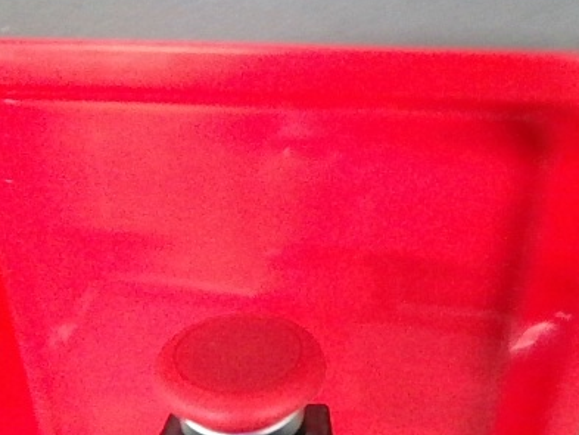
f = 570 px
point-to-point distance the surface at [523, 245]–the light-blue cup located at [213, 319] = not in view
the red-capped button depth = 130 millimetres
